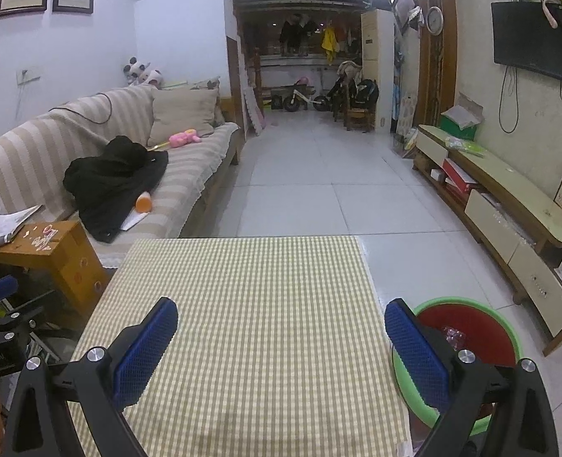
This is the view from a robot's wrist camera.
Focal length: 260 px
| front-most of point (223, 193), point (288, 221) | point (288, 221) |
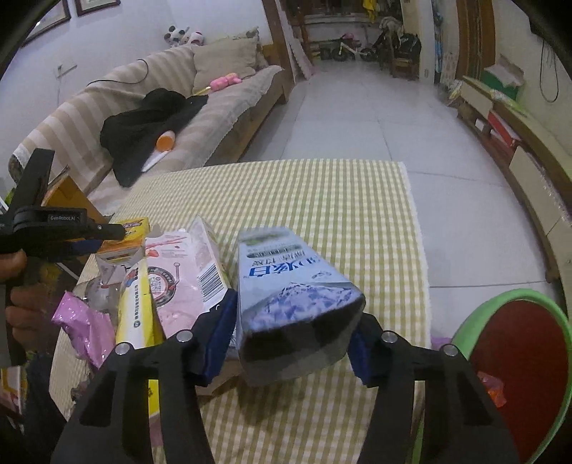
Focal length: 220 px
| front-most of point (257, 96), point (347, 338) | point (347, 338) |
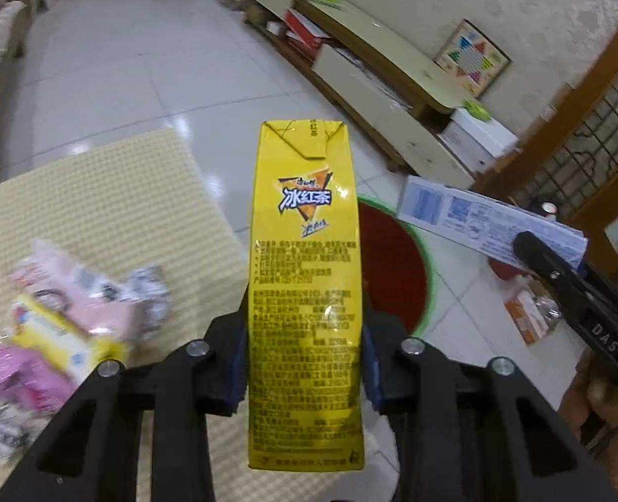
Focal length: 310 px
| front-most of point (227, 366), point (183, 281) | point (227, 366) |
